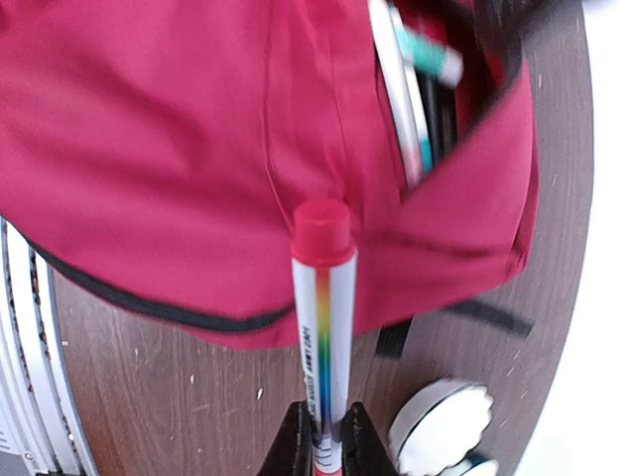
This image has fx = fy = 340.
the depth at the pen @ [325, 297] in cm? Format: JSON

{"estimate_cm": 5.9}

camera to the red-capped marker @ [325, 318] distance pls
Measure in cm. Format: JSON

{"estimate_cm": 6.2}

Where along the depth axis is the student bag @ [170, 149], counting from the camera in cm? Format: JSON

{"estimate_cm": 14.9}

